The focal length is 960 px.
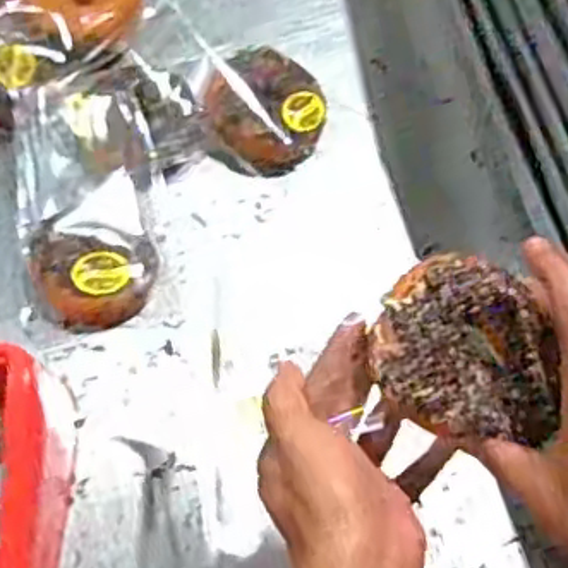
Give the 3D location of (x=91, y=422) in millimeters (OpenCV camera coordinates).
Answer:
(-138, 100, 695)

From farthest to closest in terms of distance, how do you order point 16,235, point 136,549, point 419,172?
point 419,172 > point 16,235 > point 136,549

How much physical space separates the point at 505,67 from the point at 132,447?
390 mm

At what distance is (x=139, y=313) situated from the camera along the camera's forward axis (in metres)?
0.728

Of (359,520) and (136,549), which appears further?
(136,549)

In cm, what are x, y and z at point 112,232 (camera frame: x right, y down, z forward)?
(-13.2, -4.0, 74.3)

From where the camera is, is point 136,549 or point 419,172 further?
point 419,172

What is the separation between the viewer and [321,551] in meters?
0.406

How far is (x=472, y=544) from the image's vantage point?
662mm

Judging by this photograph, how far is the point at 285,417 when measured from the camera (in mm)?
456

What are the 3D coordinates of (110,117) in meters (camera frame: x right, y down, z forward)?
(-0.137, -0.132, 0.760)

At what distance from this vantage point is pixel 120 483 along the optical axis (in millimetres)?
678

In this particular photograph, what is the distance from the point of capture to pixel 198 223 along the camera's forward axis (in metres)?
0.755

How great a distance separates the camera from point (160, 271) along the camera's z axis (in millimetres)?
741

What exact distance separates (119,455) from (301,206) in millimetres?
236

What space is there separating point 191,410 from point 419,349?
0.284 metres

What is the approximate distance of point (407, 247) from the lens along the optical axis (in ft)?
2.461

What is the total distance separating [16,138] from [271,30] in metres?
0.240

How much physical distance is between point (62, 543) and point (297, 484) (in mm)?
296

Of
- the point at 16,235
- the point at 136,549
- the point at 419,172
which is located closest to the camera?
the point at 136,549

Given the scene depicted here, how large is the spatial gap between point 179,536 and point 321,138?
330 mm

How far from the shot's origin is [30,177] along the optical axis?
2.455 feet
